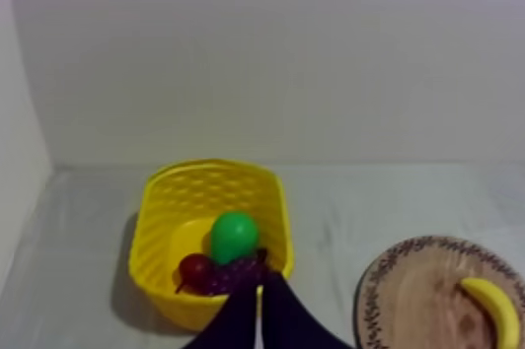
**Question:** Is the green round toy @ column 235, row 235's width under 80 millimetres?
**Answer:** Yes

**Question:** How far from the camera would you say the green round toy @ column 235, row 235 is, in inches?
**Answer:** 21.0 inches

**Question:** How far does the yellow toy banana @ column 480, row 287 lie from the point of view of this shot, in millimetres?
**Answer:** 501 millimetres

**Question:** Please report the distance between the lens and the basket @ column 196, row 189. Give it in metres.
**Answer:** 0.581 metres

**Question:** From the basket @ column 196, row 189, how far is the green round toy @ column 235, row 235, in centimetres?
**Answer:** 9.9 centimetres

